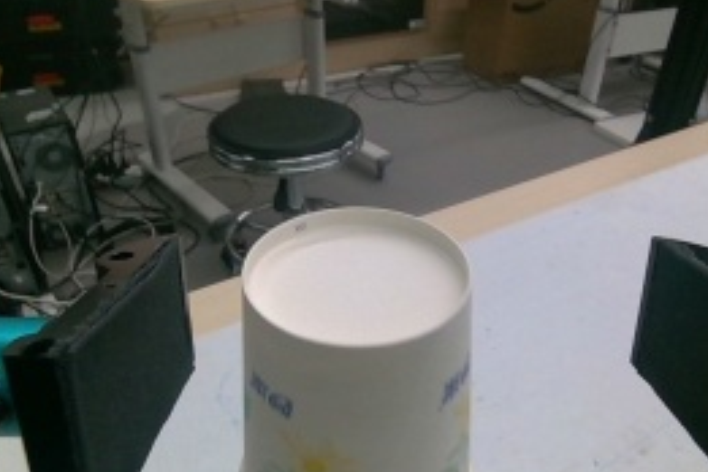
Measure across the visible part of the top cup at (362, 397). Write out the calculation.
Actual span ≈ 5.5 cm
Edge pixels: (245, 397), (470, 397)
Span in pixels = 470 - 245 = 225 px
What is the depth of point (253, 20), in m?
1.802
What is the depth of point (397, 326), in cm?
12.4
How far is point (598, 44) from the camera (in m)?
2.161
